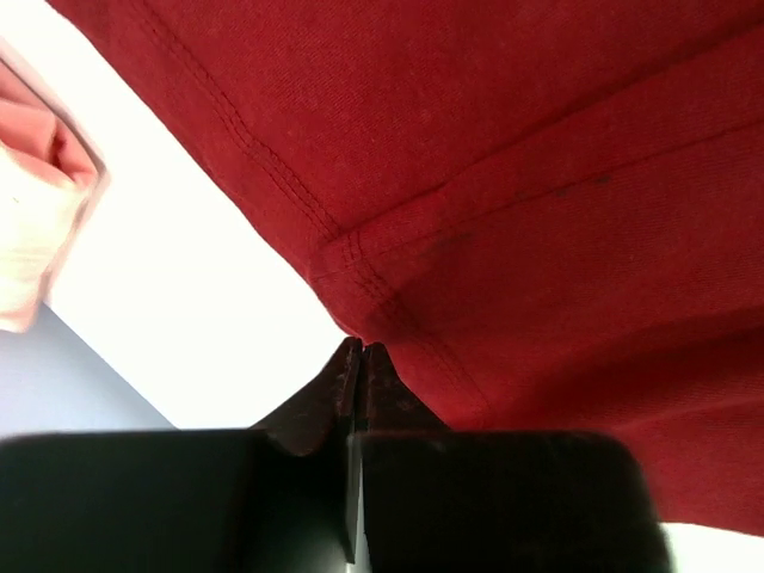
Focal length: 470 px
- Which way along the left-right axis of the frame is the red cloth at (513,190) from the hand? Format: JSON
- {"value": "right"}
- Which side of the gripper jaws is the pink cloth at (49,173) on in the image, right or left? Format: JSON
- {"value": "left"}
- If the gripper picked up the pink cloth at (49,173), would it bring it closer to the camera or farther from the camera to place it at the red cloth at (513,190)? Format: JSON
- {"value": "closer"}
